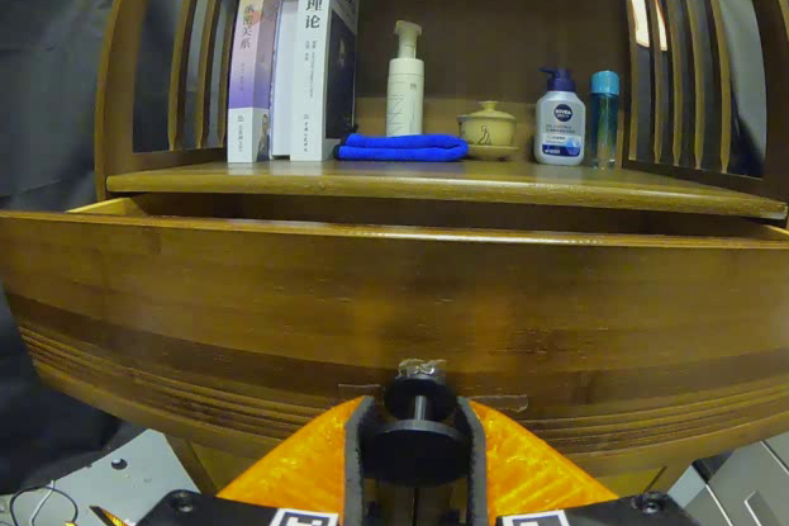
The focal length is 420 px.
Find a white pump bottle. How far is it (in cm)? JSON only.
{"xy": [407, 70], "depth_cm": 45.0}
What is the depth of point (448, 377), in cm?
15.0
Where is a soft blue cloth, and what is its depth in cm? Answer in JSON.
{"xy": [429, 146], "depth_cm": 42.4}
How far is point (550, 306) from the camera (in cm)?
14.2
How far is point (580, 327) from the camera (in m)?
0.143
